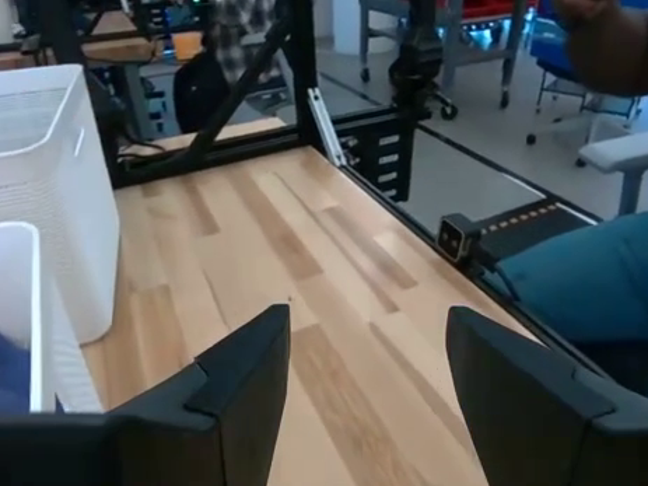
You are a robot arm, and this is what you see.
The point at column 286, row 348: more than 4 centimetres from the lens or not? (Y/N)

Y.

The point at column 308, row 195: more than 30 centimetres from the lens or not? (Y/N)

Y.

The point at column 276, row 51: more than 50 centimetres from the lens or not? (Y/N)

Y.

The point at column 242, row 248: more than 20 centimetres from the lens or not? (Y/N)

Y.

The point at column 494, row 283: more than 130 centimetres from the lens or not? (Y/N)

N.

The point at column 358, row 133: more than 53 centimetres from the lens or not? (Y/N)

Y.

